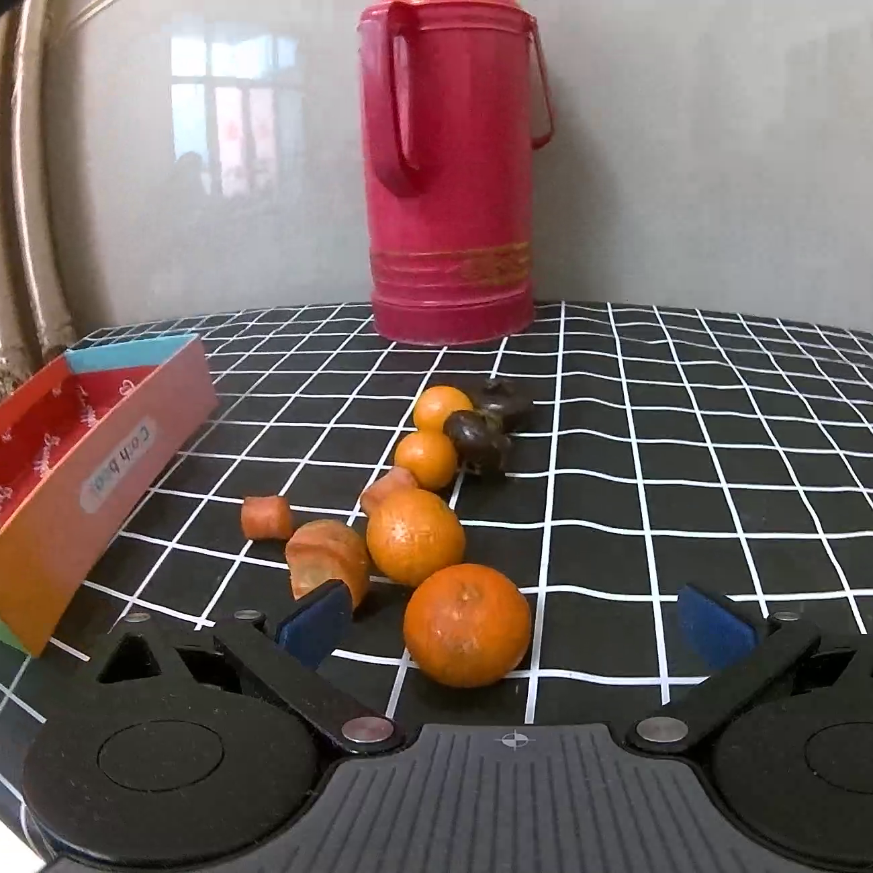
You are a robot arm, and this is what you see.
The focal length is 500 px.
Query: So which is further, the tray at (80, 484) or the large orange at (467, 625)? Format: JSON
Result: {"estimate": "tray"}
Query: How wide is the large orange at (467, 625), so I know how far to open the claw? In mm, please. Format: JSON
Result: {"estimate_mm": 41}
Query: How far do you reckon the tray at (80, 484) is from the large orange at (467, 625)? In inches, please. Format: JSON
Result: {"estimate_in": 8.2}
